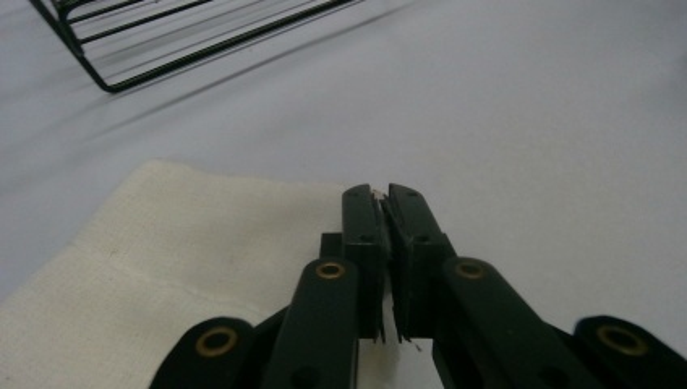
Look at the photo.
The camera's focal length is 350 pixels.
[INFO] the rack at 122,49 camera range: 21 centimetres
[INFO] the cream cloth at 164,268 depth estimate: 12 centimetres
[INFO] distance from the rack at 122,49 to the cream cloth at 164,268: 16 centimetres
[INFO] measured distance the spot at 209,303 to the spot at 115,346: 3 centimetres
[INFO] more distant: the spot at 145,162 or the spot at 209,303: the spot at 145,162
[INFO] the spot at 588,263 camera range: 16 centimetres
